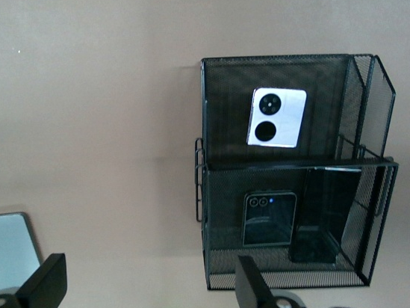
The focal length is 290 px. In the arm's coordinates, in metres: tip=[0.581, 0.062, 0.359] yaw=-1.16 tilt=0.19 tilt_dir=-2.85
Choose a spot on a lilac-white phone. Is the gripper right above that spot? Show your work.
Lilac-white phone: at (276, 117)
Going straight down, the gripper lands at: (168, 130)
Offset right in the image ≈ 0.158 m
Offset up in the image ≈ 0.036 m
Image right, in the arm's axes = (cos(yaw), sin(yaw)) = (cos(-1.16), sin(-1.16)) = (0.399, -0.917)
Image up, in the arm's axes = (-sin(yaw), cos(yaw)) = (0.917, 0.399)
Move = offset right × image right + offset up × image up = 0.158 × (0.399, -0.917) + 0.036 × (0.917, 0.399) = (0.096, -0.131) m
Goal = tip + move = (0.581, 0.062) + (0.096, -0.131) = (0.677, -0.069) m
Length of the move = √(0.096² + (-0.131)²) = 0.162 m
Lined up (within 0.02 m)? 0.162 ≥ 0.02, so no
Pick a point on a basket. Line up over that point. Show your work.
Basket: at (223, 130)
Going straight down, the gripper lands at: (168, 130)
Offset right in the image ≈ 0.096 m
Offset up in the image ≈ 0.000 m
Image right, in the arm's axes = (cos(yaw), sin(yaw)) = (cos(-1.16), sin(-1.16)) = (0.399, -0.917)
Image up, in the arm's axes = (-sin(yaw), cos(yaw)) = (0.917, 0.399)
Move = offset right × image right + offset up × image up = 0.096 × (0.399, -0.917) + 0.000 × (0.917, 0.399) = (0.038, -0.088) m
Goal = tip + move = (0.581, 0.062) + (0.038, -0.088) = (0.619, -0.026) m
Length of the move = √(0.038² + (-0.088)²) = 0.096 m
Lined up to begin with (within 0.02 m)? 0.096 ≥ 0.02, so no
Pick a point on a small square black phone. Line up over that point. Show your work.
Small square black phone: at (270, 219)
Going straight down, the gripper lands at: (168, 130)
Offset right in the image ≈ 0.146 m
Offset up in the image ≈ -0.101 m
Image right, in the arm's axes = (cos(yaw), sin(yaw)) = (cos(-1.16), sin(-1.16)) = (0.399, -0.917)
Image up, in the arm's axes = (-sin(yaw), cos(yaw)) = (0.917, 0.399)
Move = offset right × image right + offset up × image up = 0.146 × (0.399, -0.917) + (-0.101) × (0.917, 0.399) = (-0.034, -0.174) m
Goal = tip + move = (0.581, 0.062) + (-0.034, -0.174) = (0.547, -0.112) m
Length of the move = √((-0.034)² + (-0.174)²) = 0.177 m
Lined up to begin with (within 0.02 m)? 0.177 ≥ 0.02, so no
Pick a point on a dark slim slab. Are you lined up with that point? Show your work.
Dark slim slab: at (313, 244)
Going straight down, the gripper lands at: (168, 130)
Offset right in the image ≈ 0.215 m
Offset up in the image ≈ -0.144 m
Image right, in the arm's axes = (cos(yaw), sin(yaw)) = (cos(-1.16), sin(-1.16)) = (0.399, -0.917)
Image up, in the arm's axes = (-sin(yaw), cos(yaw)) = (0.917, 0.399)
Move = offset right × image right + offset up × image up = 0.215 × (0.399, -0.917) + (-0.144) × (0.917, 0.399) = (-0.046, -0.255) m
Goal = tip + move = (0.581, 0.062) + (-0.046, -0.255) = (0.535, -0.193) m
Length of the move = √((-0.046)² + (-0.255)²) = 0.259 m
Lined up (within 0.02 m)? 0.259 ≥ 0.02, so no
